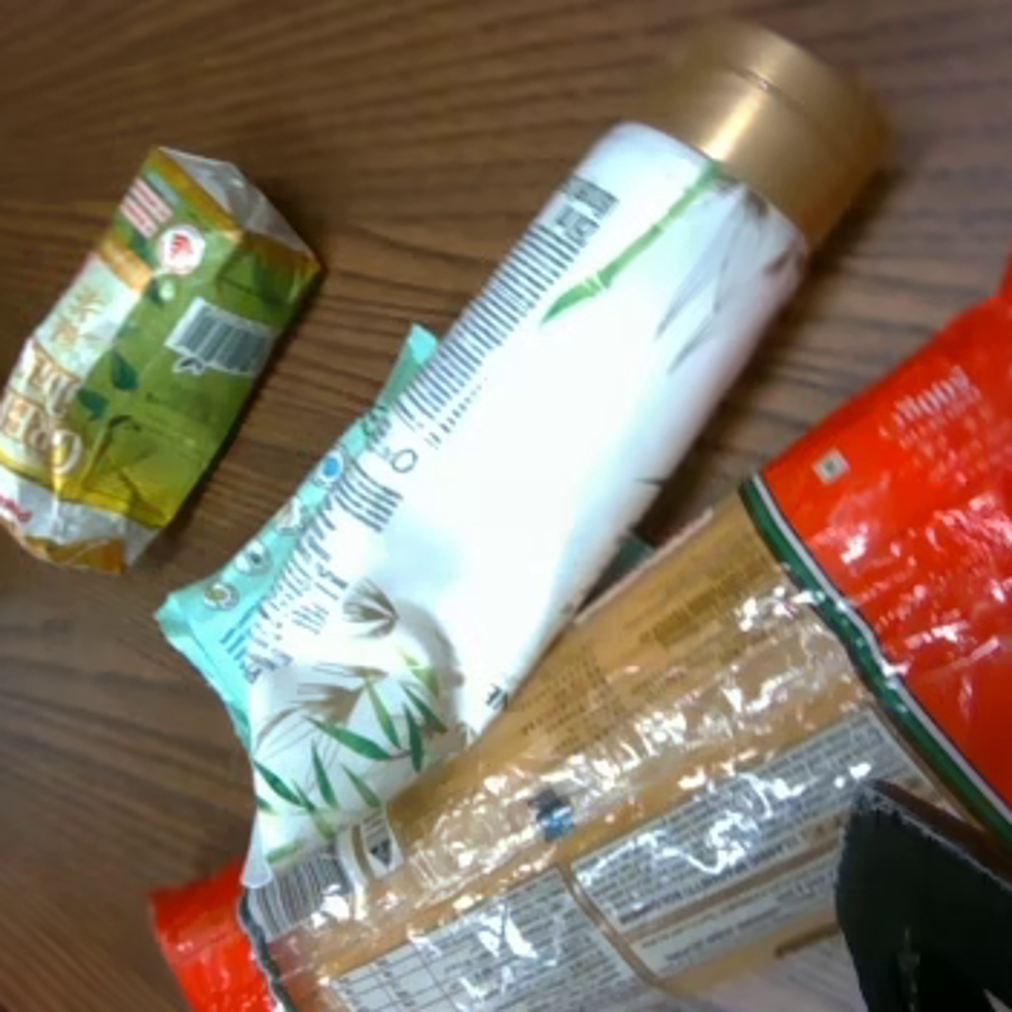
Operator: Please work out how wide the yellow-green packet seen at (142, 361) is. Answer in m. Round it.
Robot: 0.06
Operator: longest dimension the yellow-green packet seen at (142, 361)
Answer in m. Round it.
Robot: 0.13
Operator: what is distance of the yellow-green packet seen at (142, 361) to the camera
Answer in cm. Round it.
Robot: 28
